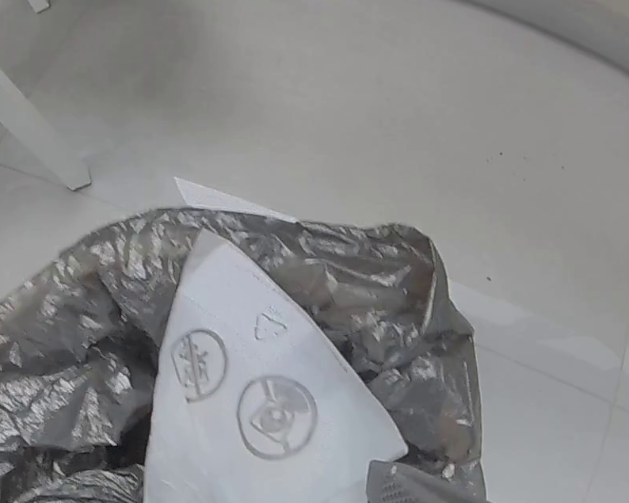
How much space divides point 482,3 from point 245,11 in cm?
33.3

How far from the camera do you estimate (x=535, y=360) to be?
0.414m

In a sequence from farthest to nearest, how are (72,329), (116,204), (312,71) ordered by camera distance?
(312,71) > (116,204) > (72,329)

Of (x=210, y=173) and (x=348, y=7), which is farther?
(x=348, y=7)

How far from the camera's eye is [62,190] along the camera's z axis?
418mm

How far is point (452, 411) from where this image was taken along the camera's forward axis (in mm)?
146

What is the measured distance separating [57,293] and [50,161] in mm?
302

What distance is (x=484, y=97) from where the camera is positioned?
50.1cm

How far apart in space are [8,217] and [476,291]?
1.751ft

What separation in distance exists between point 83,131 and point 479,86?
19.48 inches

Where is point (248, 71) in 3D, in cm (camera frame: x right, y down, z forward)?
(-7.1, -22.1, 48.5)

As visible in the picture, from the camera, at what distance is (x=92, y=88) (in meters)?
0.464

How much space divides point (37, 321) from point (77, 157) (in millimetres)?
333

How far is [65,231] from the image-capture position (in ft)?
1.320

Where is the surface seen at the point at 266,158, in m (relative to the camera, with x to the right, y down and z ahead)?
(-0.050, -0.102, 0.450)

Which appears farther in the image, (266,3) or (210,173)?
(266,3)

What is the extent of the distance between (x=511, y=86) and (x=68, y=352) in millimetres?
568

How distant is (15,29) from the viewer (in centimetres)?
49.3

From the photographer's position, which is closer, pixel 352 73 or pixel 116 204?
pixel 116 204

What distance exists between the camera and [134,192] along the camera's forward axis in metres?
0.424

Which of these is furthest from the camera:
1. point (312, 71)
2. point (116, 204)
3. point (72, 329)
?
point (312, 71)

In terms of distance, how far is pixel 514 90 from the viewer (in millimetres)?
510

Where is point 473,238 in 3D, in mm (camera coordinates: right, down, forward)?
(167, -14, 444)
